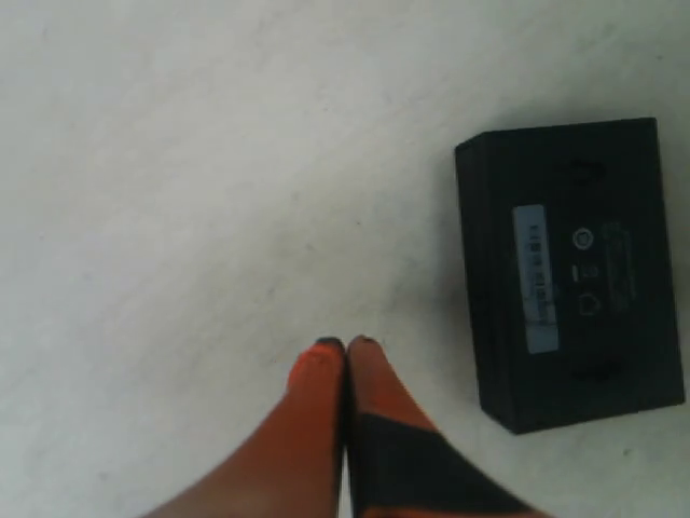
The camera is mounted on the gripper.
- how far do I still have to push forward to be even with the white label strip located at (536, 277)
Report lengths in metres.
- 0.027 metres
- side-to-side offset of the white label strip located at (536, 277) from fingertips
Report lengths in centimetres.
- 5.0 centimetres right
